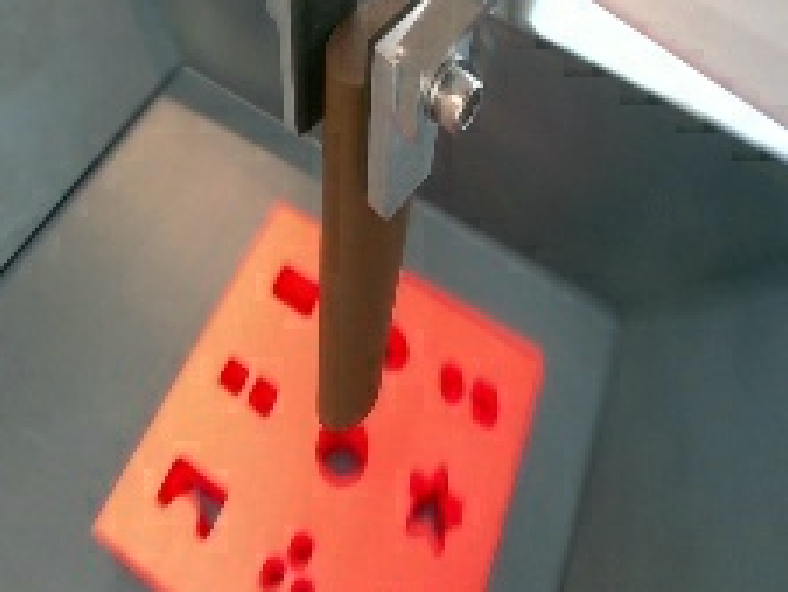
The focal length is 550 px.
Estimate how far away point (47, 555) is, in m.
0.38
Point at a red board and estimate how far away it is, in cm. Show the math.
Pixel: (362, 558)
Opposite edges: (173, 389), (492, 565)
Size in pixels = √((492 - 173)² + (565 - 389)²) = 364 px
Actual size ≈ 22.9 cm
Depth = focal length · actual size / size in pixels = 550 · 22.9 / 364 = 34.6 cm
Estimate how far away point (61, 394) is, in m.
0.44
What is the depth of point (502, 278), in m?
0.49
